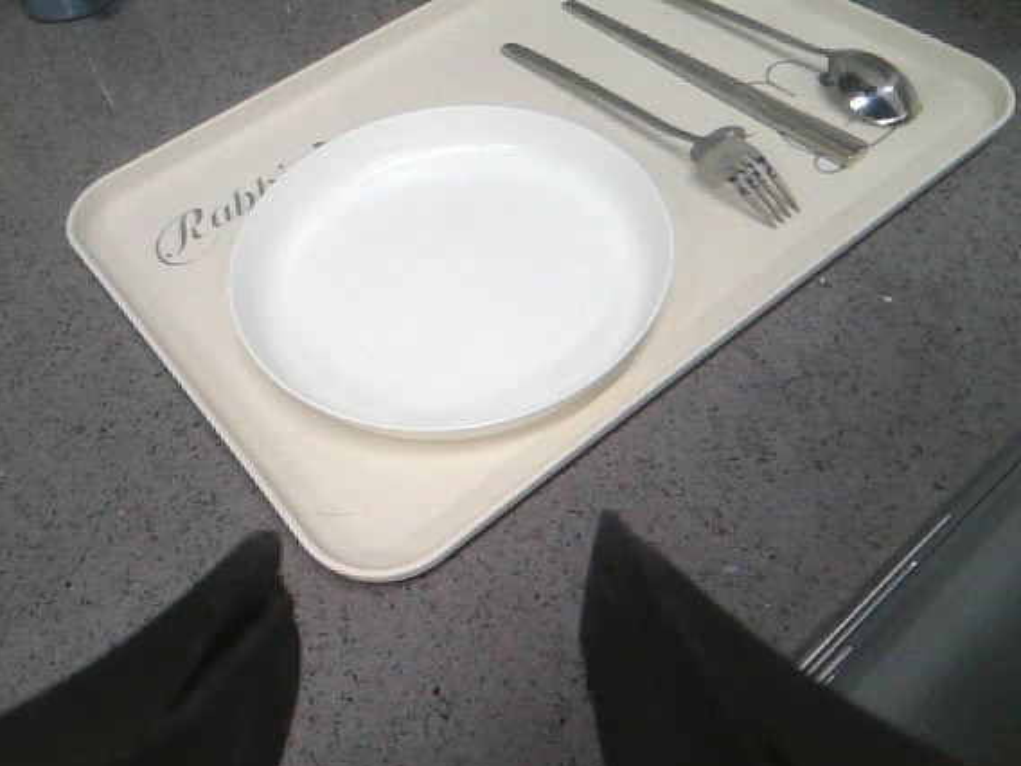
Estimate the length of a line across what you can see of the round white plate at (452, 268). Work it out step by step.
Physical span ≈ 17.9 cm
Edge pixels: (230, 271), (669, 271)
Apparent span = 669 − 230 = 439 px
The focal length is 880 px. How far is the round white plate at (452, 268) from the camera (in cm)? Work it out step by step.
Depth = focal length × physical span ÷ apparent span = 880 × 17.9 ÷ 439 = 35.9 cm
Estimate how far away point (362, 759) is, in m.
0.27
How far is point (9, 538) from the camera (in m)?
0.33
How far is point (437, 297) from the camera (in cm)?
36.9
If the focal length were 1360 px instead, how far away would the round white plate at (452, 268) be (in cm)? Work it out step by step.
Depth = focal length × physical span ÷ apparent span = 1360 × 17.9 ÷ 439 = 55.5 cm
